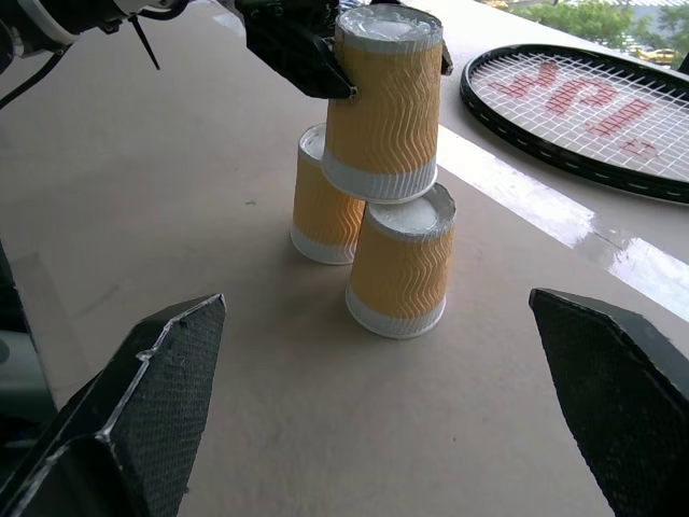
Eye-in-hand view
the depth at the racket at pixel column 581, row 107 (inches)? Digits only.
18.6
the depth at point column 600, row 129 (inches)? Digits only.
17.4
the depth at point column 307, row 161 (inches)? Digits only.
11.3
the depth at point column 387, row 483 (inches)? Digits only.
8.6
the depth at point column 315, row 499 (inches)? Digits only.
8.4
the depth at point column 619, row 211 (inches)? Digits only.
14.5
